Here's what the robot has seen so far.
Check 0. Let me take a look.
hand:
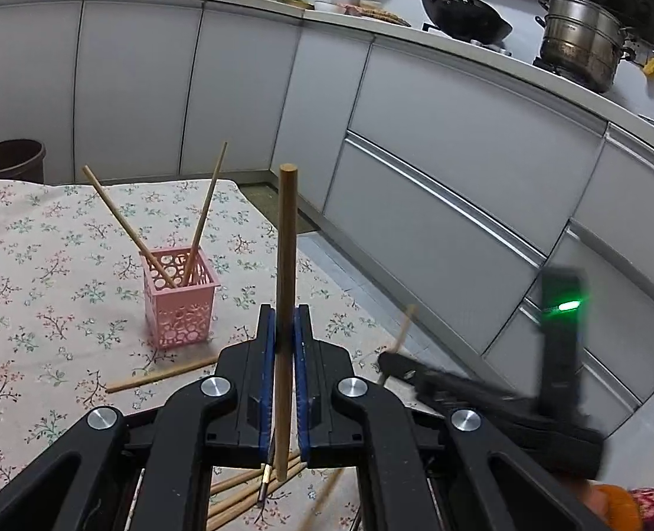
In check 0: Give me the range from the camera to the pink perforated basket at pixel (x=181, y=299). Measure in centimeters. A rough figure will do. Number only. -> 36
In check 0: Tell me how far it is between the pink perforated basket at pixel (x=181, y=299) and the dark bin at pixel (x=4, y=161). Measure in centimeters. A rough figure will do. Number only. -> 88
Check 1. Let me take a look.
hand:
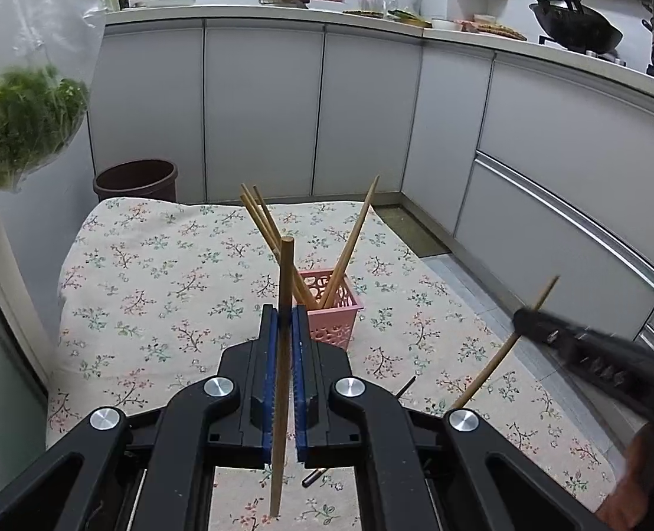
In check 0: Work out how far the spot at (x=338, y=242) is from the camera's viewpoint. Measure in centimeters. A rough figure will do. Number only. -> 125
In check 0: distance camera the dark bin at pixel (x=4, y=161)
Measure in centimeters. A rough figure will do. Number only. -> 69
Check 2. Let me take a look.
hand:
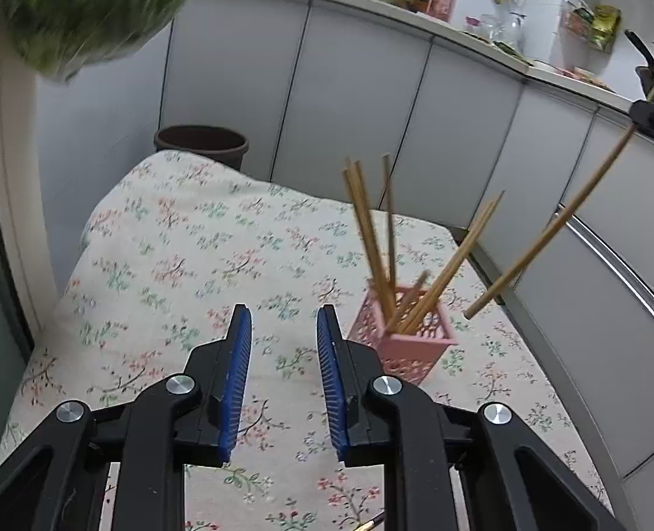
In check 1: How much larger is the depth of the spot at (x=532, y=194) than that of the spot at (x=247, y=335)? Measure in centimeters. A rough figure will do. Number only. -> 39
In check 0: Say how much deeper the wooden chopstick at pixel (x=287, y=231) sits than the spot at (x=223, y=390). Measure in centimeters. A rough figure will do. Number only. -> 3
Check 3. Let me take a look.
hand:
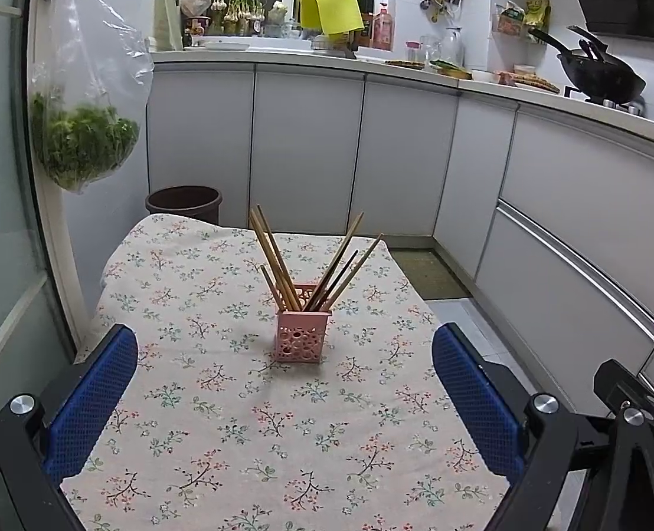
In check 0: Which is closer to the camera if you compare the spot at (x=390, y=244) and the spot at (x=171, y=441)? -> spot at (x=171, y=441)
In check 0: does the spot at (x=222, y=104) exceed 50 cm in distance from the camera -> Yes.
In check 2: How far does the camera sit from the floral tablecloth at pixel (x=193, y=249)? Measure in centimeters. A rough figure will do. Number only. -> 44
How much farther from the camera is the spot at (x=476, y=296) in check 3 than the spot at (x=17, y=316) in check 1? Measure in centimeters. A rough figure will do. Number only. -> 94
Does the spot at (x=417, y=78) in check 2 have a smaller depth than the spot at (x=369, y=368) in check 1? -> No.
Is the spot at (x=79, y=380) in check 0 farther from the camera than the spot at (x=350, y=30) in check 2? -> No.
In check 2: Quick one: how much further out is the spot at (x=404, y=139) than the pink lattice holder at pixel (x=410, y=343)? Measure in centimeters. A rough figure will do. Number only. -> 83
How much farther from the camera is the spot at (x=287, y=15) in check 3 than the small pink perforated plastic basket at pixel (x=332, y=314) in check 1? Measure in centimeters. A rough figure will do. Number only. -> 109
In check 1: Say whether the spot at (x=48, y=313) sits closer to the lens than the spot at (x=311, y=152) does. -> Yes.
